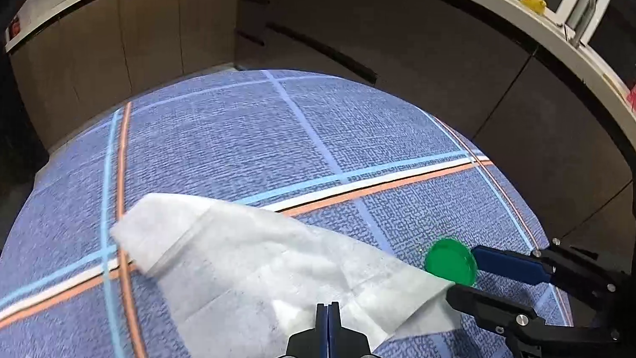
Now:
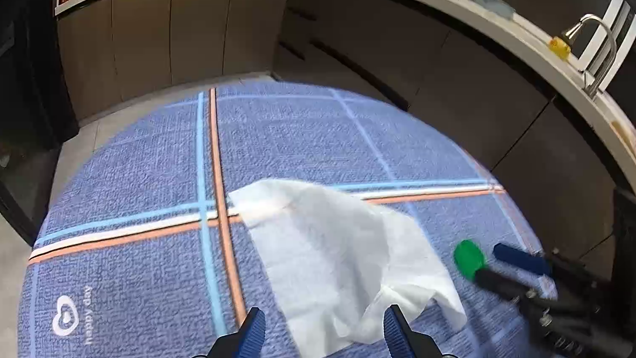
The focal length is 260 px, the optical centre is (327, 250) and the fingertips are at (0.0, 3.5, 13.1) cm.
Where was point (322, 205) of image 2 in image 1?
[224, 231]
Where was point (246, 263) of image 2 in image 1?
[148, 322]
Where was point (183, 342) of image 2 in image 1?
out of view
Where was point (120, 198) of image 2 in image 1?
[40, 256]
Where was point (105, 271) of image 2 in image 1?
[37, 340]
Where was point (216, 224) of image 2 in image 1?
[118, 276]
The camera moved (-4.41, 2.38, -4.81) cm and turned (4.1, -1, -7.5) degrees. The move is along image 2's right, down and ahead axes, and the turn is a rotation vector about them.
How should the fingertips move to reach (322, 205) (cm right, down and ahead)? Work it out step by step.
In image 1: (224, 231)
Lens distortion: small
Without the rotation = (224, 231) rotated by (-4.1, 1, 7.5) degrees = (232, 237)
Parallax in x = 232 - 322 = -90 px
Pixels from centre = 232 - 327 = -95 px
Depth = (focal length * move right - pixels from centre * move ahead) / parallax = (260 * (-4.41) - (-95) * (-4.81)) / (-90) = (-1146.6 - 456.95) / (-90) = -1603.55 / (-90) = 17.8 cm
Right of the camera = (x - centre x) * depth / focal length = (322 - 327) * 17.8 / 260 = -0.3 cm
Down from the camera = (y - centre y) * depth / focal length = (205 - 250) * 17.8 / 260 = -3.1 cm
From the fingertips = (right, down, depth) - fingertips = (-0.3, -3.1, 17.8) - (0.0, 3.5, 13.1) = (-0.3, -6.6, 4.7) cm
Would closing now pinch that exact spot? no
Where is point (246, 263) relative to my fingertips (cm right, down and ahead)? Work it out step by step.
In image 1: (148, 322)
Lens distortion: too large to triangulate
Estimated depth ≈ 15.1 cm
Right of the camera ≈ -4.9 cm
Down from the camera ≈ 0.8 cm
From the fingertips = (right, down, depth) - fingertips = (-4.9, 0.8, 15.1) - (0.0, 3.5, 13.1) = (-4.9, -2.7, 2.0) cm
Would closing now pinch that exact spot? no
